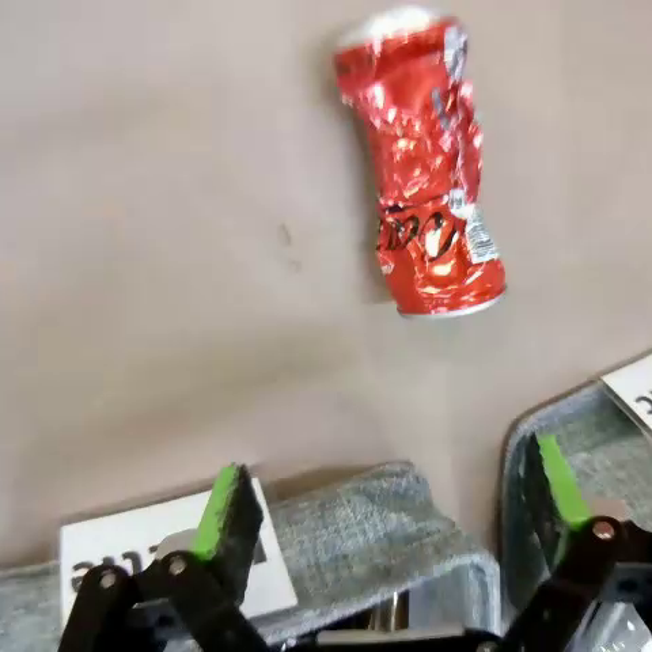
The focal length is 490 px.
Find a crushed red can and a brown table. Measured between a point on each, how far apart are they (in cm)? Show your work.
Crushed red can: at (425, 163), depth ≈ 18.8 cm
Brown table: at (135, 204), depth ≈ 18.6 cm
Gap in the image plane ≈ 12.1 cm
Depth gap = 18.8 - 18.6 = 0.2 cm
Total distance = sqrt(gap in the image plane^2 + depth gap^2) = sqrt(12.1^2 + 0.2^2) = 12.1 cm
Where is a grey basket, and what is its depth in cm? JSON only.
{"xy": [352, 510], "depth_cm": 23.3}
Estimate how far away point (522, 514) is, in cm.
30.1
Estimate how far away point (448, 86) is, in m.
0.176
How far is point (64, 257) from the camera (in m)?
0.180
